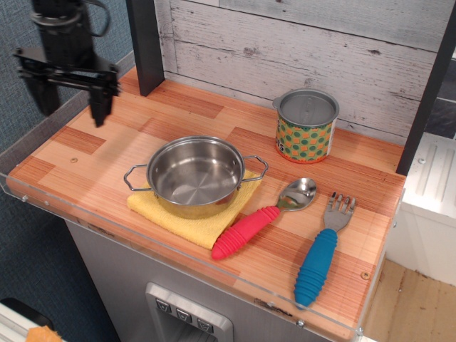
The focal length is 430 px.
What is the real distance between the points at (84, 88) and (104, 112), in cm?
2.9
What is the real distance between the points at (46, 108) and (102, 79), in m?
0.076
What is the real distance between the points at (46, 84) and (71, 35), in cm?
7.5
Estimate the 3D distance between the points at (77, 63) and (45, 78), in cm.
4.4
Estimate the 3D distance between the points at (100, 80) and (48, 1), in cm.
8.1
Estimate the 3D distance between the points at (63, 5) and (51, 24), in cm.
1.9
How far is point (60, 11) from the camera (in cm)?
36.0
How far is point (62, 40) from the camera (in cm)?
37.9
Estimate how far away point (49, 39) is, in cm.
38.1
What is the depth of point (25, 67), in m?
0.420
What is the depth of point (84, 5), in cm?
39.4
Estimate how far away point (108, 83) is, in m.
0.417
